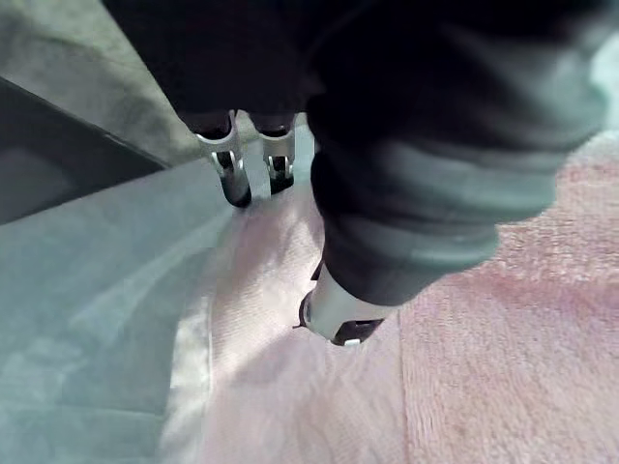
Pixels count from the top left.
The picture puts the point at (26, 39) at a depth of 11.7 cm.
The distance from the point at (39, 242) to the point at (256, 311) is 19.0 cm.
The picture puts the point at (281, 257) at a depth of 16.1 cm.
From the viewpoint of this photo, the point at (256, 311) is 15.8 cm away.
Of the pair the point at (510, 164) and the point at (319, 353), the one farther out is the point at (319, 353).
